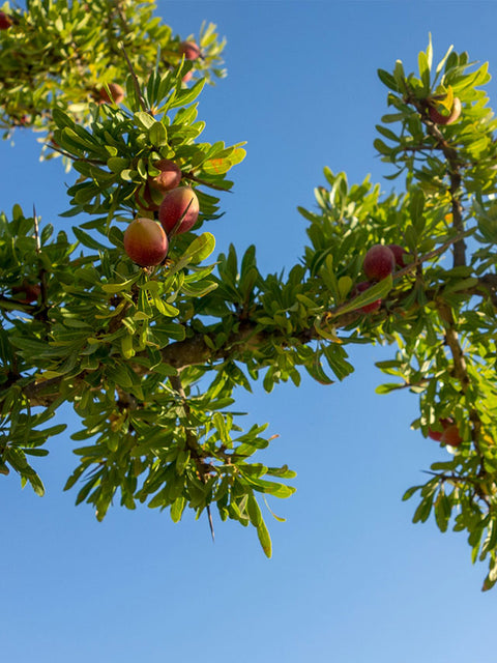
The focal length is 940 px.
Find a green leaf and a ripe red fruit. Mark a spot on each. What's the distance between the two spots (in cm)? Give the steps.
Green leaf: pixel (367, 296), depth ≈ 62.6 cm
Ripe red fruit: pixel (179, 210), depth ≈ 54.9 cm
Difference across the image ≈ 12.8 cm
Depth difference = 62.6 - 54.9 = 7.7 cm
Total distance = √(difference across the image² + depth difference²) = √(12.8² + 7.7²) = 14.9 cm
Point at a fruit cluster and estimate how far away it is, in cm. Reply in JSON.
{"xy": [169, 215], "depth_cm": 55.0}
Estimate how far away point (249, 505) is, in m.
0.65
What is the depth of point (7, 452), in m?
0.63
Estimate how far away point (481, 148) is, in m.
0.84
